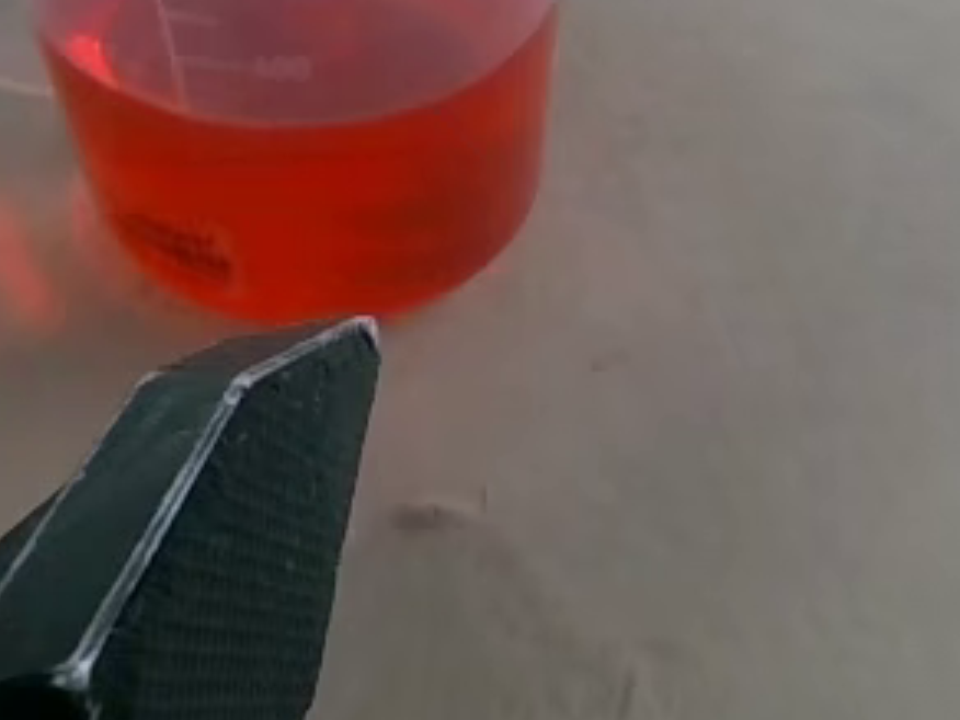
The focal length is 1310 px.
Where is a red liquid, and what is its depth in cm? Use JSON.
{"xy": [297, 24], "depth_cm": 16.7}
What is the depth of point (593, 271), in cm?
22.9
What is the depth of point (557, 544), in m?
0.194
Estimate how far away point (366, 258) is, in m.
0.200
